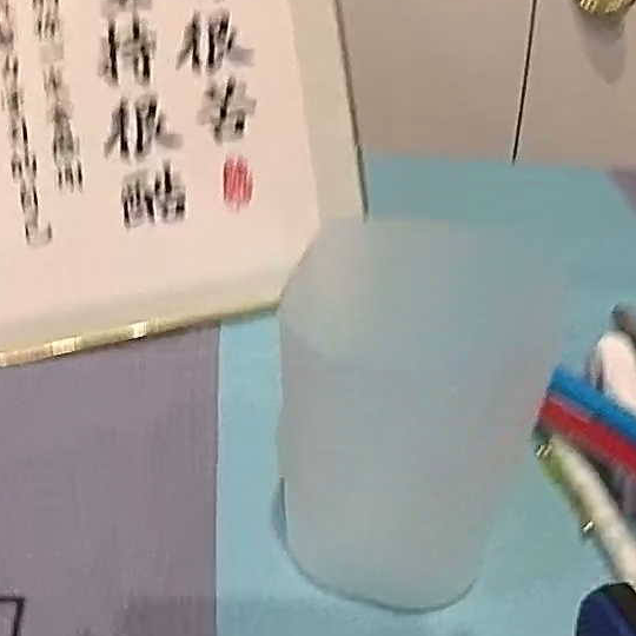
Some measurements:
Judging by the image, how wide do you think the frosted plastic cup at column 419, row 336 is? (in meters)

0.064 m

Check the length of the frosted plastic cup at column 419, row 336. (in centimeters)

11.2 cm

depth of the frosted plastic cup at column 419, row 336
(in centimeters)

17.3 cm

